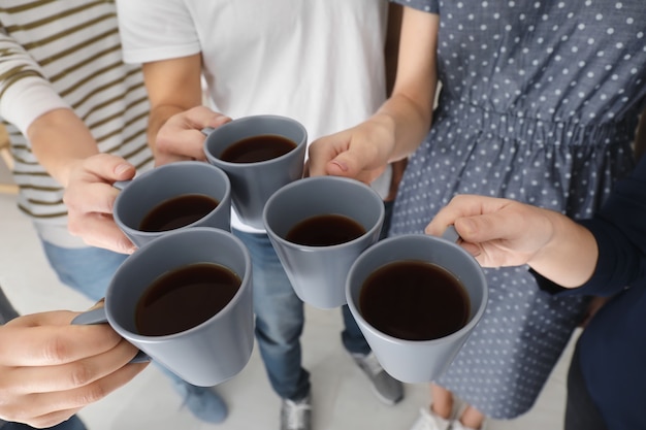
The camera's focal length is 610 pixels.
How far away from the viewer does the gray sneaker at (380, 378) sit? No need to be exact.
Roughly 157 centimetres.
